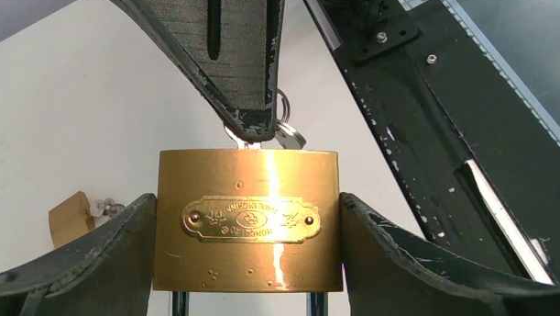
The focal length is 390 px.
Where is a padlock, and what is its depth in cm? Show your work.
Pixel: (247, 240)
Edge pixels: (247, 291), (248, 149)
Span in the image = √((248 - 247)² + (291 - 149)²) = 142 px
Physical span ≈ 4.9 cm
Depth = focal length · physical span / span in the image = 390 · 4.9 / 142 = 13.5 cm
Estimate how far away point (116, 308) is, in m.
0.096
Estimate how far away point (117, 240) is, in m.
0.099
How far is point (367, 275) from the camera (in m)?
0.106
